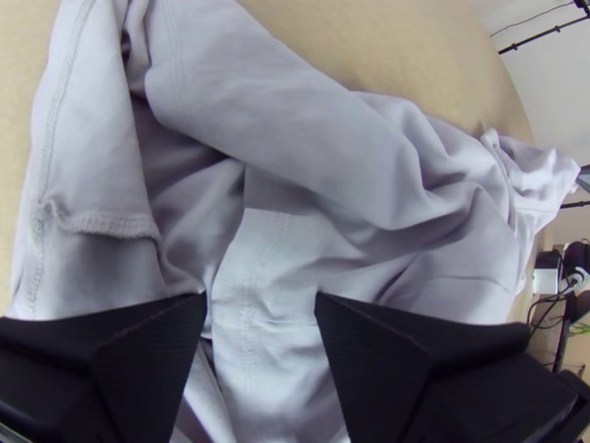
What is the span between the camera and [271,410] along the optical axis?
0.123 m

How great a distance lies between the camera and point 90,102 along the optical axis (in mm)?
77

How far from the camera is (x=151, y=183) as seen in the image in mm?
106

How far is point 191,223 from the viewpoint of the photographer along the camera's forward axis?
0.350 feet

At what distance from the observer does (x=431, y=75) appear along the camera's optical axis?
0.800ft

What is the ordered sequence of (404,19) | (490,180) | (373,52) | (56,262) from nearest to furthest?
1. (56,262)
2. (490,180)
3. (373,52)
4. (404,19)

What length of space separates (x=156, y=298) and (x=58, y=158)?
0.063 metres

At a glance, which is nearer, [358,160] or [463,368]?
[463,368]

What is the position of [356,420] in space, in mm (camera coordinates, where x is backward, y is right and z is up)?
(-69, 21, -60)

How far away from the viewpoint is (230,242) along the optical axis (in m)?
0.116

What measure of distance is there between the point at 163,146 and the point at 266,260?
0.067 m

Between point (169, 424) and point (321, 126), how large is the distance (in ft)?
0.415

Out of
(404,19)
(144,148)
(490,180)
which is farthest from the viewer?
(404,19)

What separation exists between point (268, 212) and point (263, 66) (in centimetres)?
6.7

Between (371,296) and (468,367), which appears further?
(371,296)

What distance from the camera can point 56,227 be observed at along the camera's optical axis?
69mm

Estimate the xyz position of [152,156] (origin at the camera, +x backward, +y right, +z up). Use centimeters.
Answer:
(-10.8, -6.0, 2.8)

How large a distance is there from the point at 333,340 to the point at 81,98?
12.8cm

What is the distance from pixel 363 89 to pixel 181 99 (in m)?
0.137

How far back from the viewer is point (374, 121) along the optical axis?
118mm

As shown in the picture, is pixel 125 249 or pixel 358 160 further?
pixel 358 160

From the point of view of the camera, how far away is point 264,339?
0.120 meters

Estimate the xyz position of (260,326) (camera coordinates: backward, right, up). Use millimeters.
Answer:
(-119, -14, -46)
